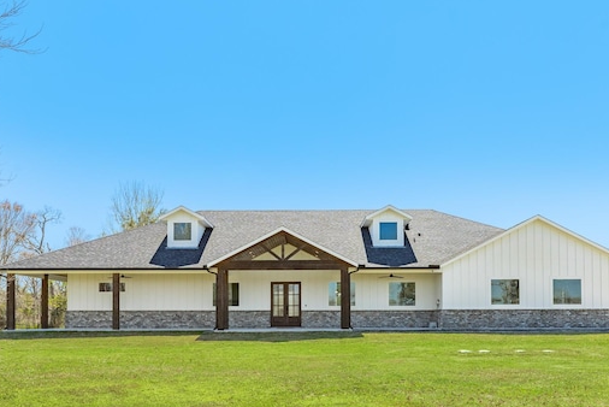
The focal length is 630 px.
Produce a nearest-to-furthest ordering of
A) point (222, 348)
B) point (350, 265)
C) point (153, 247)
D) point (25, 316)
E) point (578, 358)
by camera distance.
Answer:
point (578, 358) → point (222, 348) → point (350, 265) → point (153, 247) → point (25, 316)

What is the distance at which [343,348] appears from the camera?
707 inches

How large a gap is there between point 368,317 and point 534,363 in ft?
41.0

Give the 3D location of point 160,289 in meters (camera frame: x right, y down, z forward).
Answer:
(-6.17, 3.70, 26.94)

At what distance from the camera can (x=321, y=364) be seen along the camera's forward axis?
46.9ft

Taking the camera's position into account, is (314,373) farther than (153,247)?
No

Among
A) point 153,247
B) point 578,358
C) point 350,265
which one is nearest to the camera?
point 578,358

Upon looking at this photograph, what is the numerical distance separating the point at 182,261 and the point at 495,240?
12837 mm

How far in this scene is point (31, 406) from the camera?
31.6ft

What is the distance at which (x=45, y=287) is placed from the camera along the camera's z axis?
88.9 ft

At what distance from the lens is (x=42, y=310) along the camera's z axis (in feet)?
89.6

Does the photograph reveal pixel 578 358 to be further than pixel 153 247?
No

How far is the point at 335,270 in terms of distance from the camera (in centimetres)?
2490

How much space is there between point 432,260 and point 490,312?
3.05 meters

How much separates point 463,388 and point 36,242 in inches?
1582

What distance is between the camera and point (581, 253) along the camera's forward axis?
985 inches

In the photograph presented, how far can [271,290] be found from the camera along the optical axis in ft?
87.5

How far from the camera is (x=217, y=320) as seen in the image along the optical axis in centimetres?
2407

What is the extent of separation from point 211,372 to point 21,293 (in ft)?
106

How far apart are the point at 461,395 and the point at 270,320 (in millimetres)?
16950

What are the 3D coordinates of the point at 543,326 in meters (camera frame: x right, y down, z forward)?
(9.49, 4.90, 24.79)

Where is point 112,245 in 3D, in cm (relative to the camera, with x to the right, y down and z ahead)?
(-855, 186, 2804)

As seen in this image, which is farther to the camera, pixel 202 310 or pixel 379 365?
pixel 202 310
